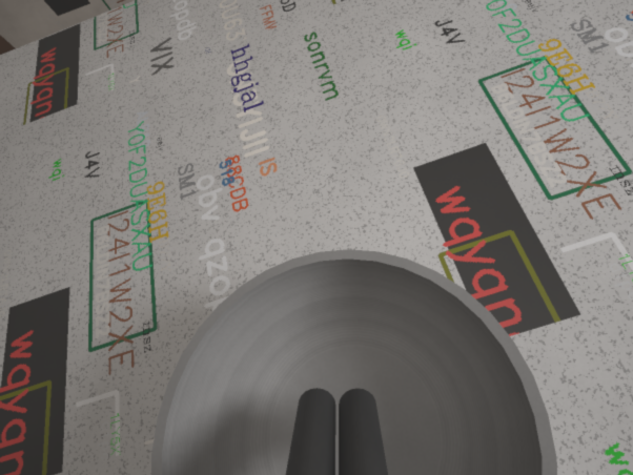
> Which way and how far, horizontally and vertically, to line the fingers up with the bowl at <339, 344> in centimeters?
0.1 centimetres right, then 1.0 centimetres up
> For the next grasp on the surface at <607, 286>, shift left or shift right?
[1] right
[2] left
1
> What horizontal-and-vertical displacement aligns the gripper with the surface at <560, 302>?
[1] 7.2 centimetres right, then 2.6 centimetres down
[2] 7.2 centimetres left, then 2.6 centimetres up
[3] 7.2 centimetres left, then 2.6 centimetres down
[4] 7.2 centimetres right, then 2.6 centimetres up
4
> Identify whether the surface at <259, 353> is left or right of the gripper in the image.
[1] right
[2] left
2
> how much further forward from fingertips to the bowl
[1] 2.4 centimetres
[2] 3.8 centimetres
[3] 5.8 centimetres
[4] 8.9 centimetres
1
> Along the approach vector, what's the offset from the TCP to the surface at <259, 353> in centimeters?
2.1 centimetres
